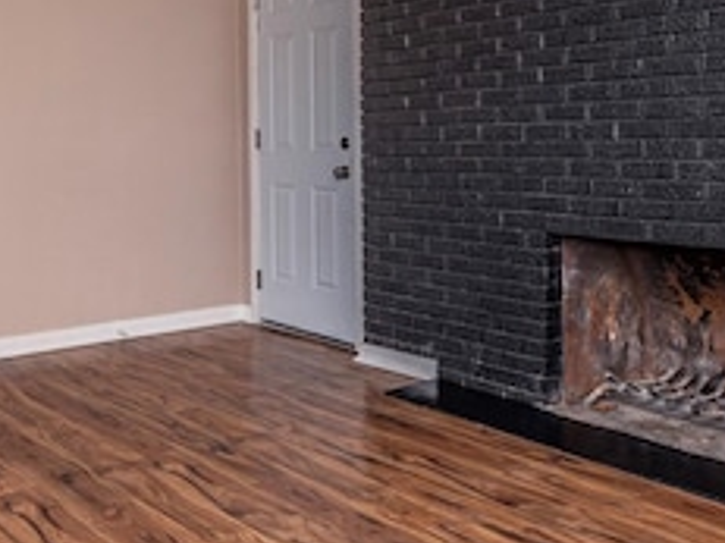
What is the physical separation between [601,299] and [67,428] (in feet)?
6.85

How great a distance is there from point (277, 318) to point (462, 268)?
158 centimetres

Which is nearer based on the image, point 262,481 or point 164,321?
point 262,481

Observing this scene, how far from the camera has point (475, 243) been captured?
381cm

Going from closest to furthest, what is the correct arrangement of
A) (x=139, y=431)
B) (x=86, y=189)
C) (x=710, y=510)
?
(x=710, y=510), (x=139, y=431), (x=86, y=189)

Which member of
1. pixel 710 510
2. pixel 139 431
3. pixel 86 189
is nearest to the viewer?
pixel 710 510

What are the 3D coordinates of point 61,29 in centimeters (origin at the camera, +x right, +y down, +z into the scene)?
(-156, -125, 447)

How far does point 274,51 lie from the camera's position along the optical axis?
4.95 meters

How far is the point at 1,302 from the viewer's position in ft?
14.6

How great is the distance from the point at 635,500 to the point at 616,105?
4.26 feet

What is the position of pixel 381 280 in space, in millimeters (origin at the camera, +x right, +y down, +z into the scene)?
(76, 21, 4245)

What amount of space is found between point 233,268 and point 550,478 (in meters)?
2.75

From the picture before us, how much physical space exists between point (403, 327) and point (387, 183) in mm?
650

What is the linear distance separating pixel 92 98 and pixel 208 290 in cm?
127

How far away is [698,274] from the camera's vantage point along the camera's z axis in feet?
11.2

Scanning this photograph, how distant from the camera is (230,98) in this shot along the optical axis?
518cm

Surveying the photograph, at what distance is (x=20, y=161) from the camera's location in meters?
4.43

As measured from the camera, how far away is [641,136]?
314 centimetres

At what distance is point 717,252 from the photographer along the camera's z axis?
10.5 feet

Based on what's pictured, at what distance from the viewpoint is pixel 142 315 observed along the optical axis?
494cm

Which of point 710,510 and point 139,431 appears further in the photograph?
point 139,431

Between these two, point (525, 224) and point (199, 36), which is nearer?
point (525, 224)

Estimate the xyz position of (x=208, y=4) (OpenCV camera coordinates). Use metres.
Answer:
(-0.89, -1.54, 5.00)
